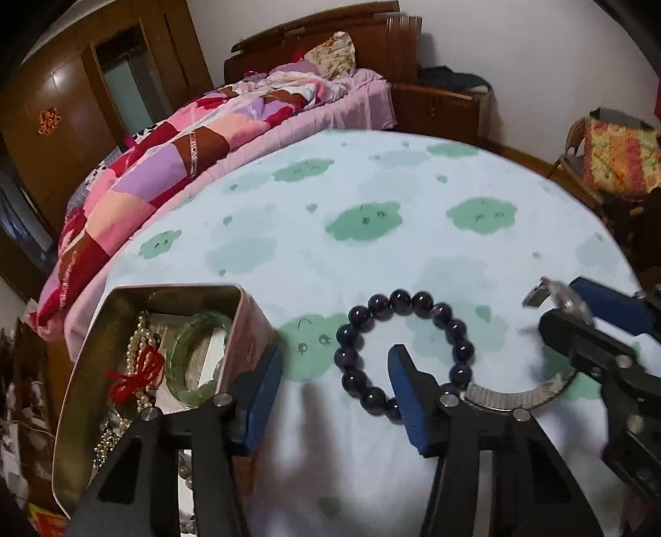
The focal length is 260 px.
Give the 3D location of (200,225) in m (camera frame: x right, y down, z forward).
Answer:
(-0.144, -0.049, 0.257)

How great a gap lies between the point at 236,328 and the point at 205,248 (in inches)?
5.75

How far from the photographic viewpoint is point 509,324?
0.435 ft

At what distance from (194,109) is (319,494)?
1.39 metres

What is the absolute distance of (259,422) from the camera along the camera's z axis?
74 millimetres

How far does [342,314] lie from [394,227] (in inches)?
3.38

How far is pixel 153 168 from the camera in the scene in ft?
2.13

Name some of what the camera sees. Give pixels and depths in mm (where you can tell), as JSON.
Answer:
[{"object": "translucent green bangle", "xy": [197, 357]}, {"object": "dark purple round-bead bracelet", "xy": [346, 357]}, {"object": "open rectangular metal tin", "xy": [247, 330], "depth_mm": 126}]

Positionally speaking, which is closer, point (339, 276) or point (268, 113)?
point (339, 276)

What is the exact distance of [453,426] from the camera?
5.9cm

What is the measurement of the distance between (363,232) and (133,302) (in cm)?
20.7

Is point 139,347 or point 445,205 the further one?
point 445,205

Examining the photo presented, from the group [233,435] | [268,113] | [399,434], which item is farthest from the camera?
[268,113]

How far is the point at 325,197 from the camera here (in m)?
0.24

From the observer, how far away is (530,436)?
0.153ft

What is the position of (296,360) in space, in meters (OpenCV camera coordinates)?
(-0.021, 0.055, 0.149)

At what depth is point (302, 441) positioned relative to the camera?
0.12 m

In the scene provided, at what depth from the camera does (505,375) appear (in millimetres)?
114
